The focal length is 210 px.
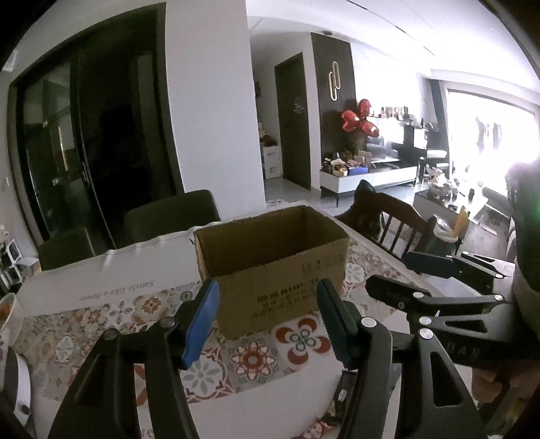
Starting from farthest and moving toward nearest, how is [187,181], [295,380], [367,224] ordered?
[187,181] > [367,224] > [295,380]

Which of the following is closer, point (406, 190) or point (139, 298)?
point (139, 298)

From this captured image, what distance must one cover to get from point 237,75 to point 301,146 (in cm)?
193.6

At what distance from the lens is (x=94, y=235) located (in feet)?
4.145

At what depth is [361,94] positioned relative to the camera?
7.441ft

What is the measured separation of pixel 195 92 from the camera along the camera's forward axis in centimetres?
107.8

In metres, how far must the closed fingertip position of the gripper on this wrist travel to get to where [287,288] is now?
0.183

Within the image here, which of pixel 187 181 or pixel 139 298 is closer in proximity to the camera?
pixel 139 298

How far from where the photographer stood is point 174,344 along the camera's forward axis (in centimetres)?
6.7

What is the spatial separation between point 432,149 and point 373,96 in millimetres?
1611

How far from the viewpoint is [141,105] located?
43.47 inches

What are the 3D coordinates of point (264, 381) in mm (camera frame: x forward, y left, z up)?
(252, 5, -227)

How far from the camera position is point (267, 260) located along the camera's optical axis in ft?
1.460

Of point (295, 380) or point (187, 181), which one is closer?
point (295, 380)

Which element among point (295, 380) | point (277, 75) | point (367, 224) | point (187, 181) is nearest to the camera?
point (295, 380)

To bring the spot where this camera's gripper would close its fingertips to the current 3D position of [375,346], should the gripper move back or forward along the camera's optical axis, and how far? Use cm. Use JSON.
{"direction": "back", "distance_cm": 7.2}

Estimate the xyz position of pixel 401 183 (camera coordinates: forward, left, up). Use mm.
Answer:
(2845, -2210, 761)

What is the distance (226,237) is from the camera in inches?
15.26

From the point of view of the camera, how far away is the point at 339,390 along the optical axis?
21.5 cm

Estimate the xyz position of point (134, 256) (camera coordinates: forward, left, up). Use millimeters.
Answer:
(572, 431, -88)

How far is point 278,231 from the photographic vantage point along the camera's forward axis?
1.385ft

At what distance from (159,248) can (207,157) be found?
901 mm

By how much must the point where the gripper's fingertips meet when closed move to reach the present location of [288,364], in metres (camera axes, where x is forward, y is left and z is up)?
(0.145, -0.033, -0.176)

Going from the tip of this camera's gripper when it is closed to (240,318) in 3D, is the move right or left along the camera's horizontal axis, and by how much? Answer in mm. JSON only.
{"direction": "left", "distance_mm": 42}

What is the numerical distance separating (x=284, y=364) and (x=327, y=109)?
8.930 ft

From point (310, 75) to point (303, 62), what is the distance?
0.293 metres

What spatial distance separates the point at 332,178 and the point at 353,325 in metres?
2.486
